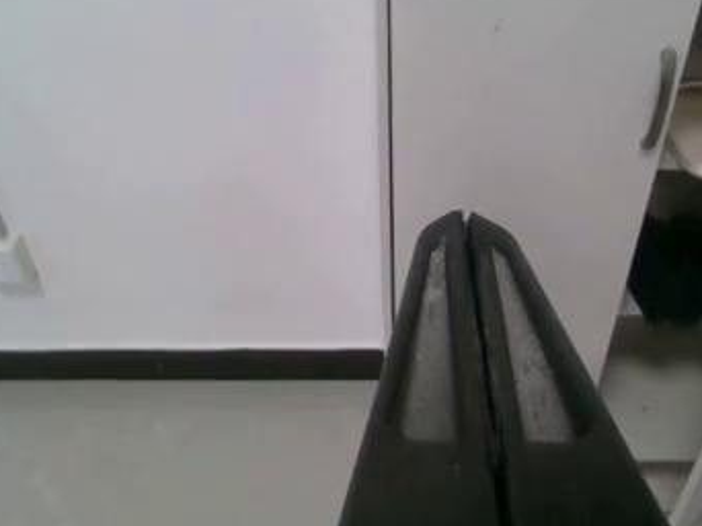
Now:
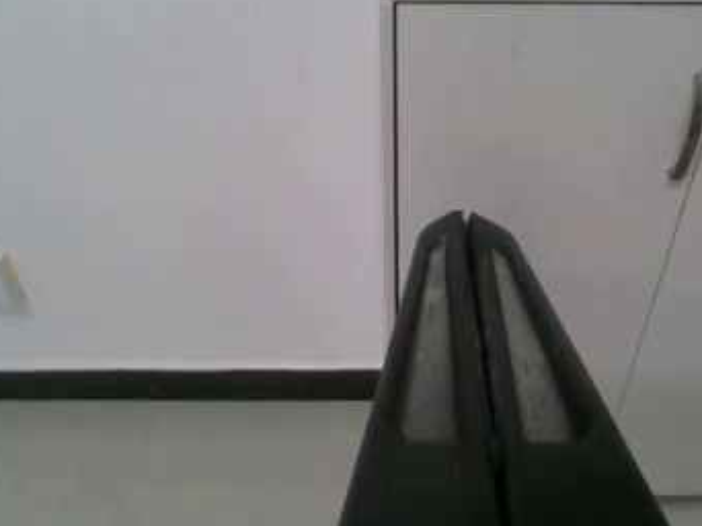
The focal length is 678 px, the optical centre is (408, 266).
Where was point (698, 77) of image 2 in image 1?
[665, 53]
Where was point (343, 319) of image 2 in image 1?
[344, 298]
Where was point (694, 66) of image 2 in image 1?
[661, 43]
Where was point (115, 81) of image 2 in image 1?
[129, 68]
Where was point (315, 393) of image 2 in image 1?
[316, 372]
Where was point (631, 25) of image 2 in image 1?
[601, 5]
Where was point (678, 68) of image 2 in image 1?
[645, 45]
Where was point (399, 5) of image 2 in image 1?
out of view
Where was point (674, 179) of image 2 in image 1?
[646, 149]
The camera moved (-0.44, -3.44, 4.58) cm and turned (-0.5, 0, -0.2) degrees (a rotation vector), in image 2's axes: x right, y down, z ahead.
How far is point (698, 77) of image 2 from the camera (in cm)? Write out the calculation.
In image 1: (665, 53)
Lens distortion: small
Corrected for the turn = (665, 53) rotated by (0.5, 0, 0.2) degrees = (666, 47)
Shift in x = 666 - 698 = -32 px
Pixels from centre = 666 - 408 = 258 px
Depth = (focal length × move right - pixels from centre × move ahead) / shift = (678 × (-0.44) - 258 × 4.58) / (-32) = (-298.32 - 1181.64) / (-32) = -1479.96 / (-32) = 46.2 cm
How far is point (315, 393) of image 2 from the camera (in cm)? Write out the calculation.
In image 1: (316, 372)
Lens distortion: small
Corrected for the turn = (316, 372) rotated by (0.5, 0, 0.2) degrees = (316, 366)
Shift in y = 366 - 393 = -27 px
Pixels from centre = 366 - 266 = 100 px
Depth = (focal length × move down - pixels from centre × move ahead) / shift = (678 × (-3.44) - 100 × 4.58) / (-27) = (-2332.32 - 458) / (-27) = -2790.32 / (-27) = 103.3 cm
